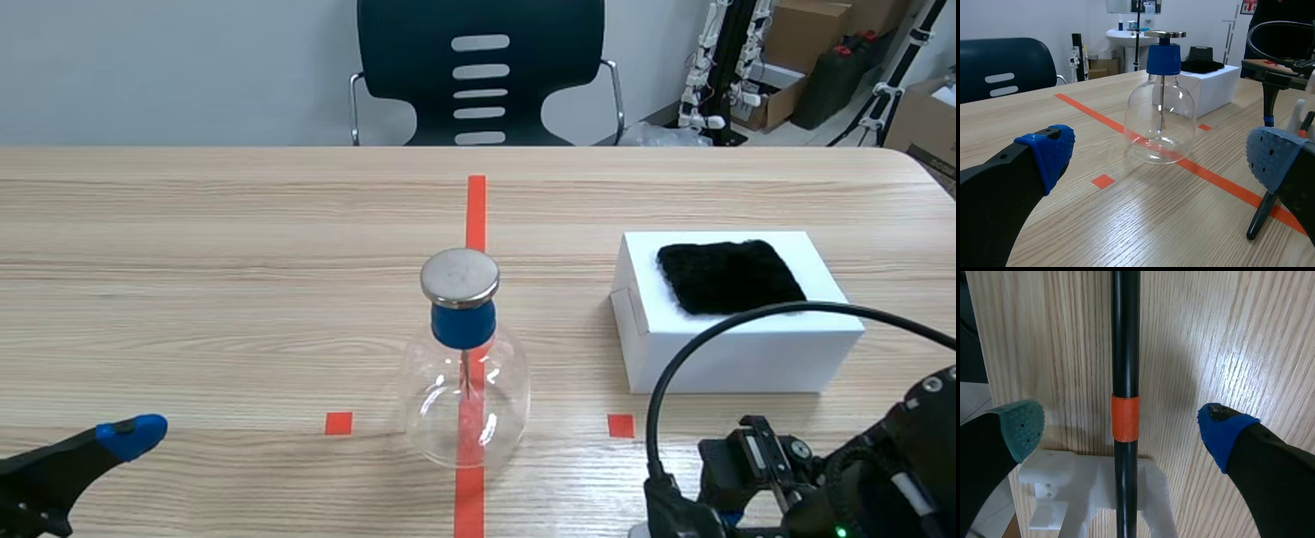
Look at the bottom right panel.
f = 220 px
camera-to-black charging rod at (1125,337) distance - 8.8 cm
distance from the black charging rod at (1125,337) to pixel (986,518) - 141.8 cm
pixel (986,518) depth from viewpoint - 109.8 cm
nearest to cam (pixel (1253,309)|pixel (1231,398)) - Pixel (1253,309)
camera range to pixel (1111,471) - 13.3 cm
